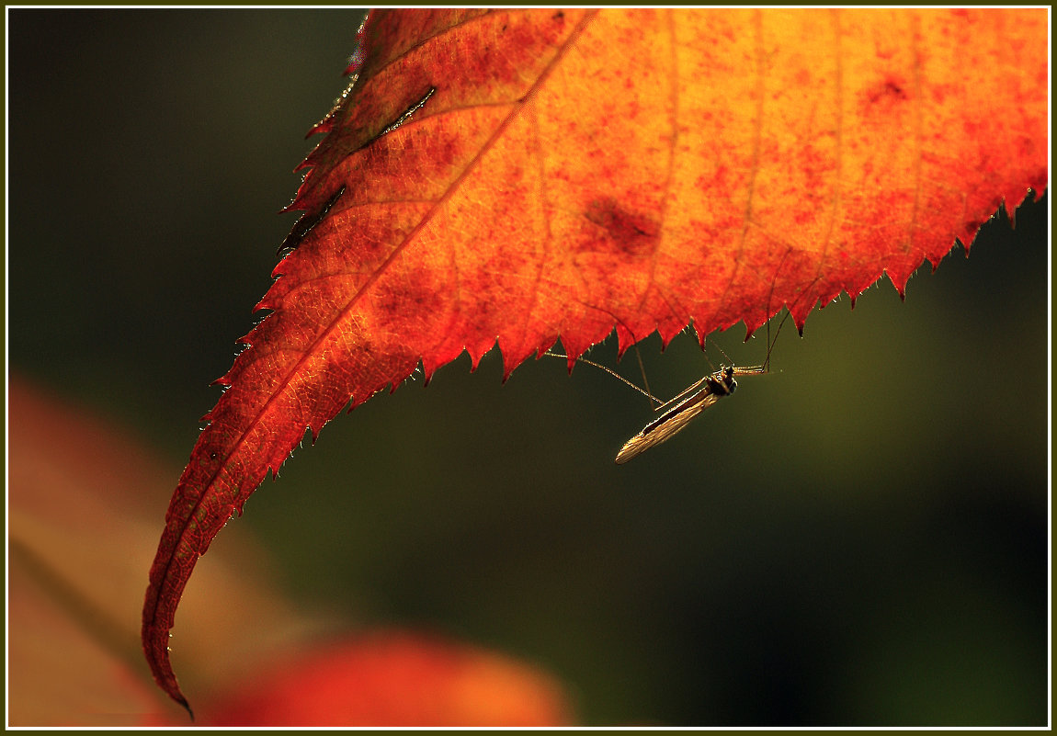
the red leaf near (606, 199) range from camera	6.7 centimeters
